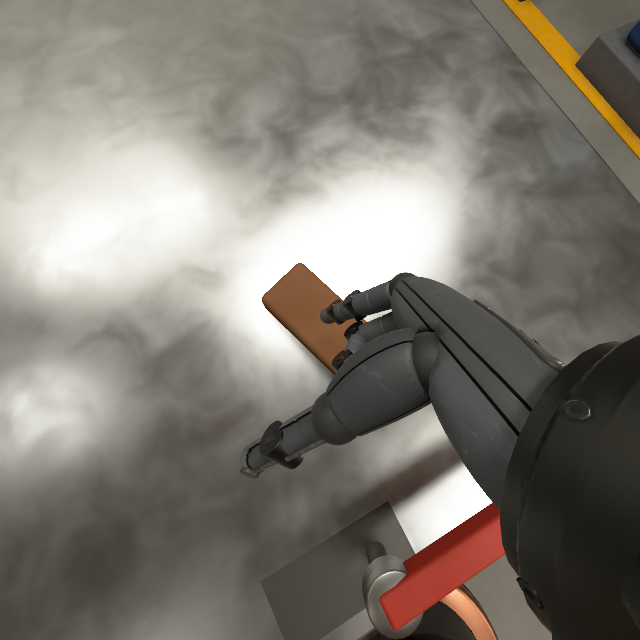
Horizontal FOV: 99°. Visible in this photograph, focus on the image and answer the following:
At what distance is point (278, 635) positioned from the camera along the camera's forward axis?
199 mm

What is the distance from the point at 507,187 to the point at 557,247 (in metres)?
0.080

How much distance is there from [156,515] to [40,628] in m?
0.101

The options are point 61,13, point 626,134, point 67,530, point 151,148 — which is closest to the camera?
point 67,530

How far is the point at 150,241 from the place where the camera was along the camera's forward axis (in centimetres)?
25.9

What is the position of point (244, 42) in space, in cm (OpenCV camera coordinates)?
(-8.8, -32.3, 31.5)

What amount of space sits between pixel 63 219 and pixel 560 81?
2.325 meters

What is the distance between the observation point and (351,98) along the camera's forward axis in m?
0.304

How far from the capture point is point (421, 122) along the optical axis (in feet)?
0.986

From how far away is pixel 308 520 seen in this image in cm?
21.5

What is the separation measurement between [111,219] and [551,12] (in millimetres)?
2672

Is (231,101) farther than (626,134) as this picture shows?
No

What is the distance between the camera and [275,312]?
0.729 feet

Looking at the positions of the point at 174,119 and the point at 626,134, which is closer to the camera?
the point at 174,119

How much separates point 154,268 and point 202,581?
259 millimetres

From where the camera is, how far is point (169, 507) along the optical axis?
0.213 m

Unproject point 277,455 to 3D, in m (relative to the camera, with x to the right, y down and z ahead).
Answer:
(-0.016, 0.051, 0.103)

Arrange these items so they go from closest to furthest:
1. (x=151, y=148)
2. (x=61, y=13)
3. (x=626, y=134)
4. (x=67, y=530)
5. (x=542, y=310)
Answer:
(x=67, y=530) → (x=542, y=310) → (x=151, y=148) → (x=61, y=13) → (x=626, y=134)

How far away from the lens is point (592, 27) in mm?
1578

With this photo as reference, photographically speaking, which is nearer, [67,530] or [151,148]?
[67,530]

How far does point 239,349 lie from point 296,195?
164 mm

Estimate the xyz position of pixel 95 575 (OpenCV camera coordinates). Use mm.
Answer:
(-168, 191, 202)

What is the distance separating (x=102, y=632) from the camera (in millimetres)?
195
